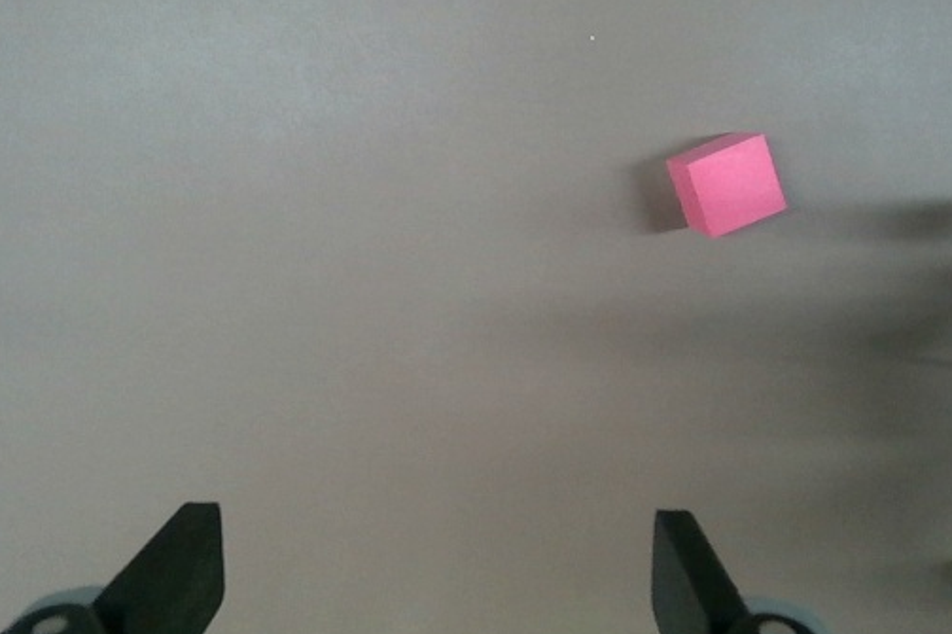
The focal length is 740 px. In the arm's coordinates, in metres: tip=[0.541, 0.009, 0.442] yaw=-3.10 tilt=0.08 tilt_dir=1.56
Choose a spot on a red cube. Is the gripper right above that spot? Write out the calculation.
Red cube: at (727, 182)
Spot straight below the gripper: (474, 260)
Error right in the picture ≈ 0.188 m
Error up in the picture ≈ 0.062 m
Picture right, in the arm's axes = (cos(yaw), sin(yaw)) = (cos(-3.10), sin(-3.10)) = (-0.999, -0.042)
Picture up, in the arm's axes = (-sin(yaw), cos(yaw)) = (0.042, -0.999)
Move = error right · picture right + error up · picture up = 0.188 · (-0.999, -0.042) + 0.062 · (0.042, -0.999) = (-0.185, -0.070) m
Target = tip + move = (0.541, 0.009) + (-0.185, -0.070) = (0.356, -0.061) m
Length of the move = √((-0.185)² + (-0.070)²) = 0.198 m
Lined up (within 0.02 m)? 0.198 ≥ 0.02, so no
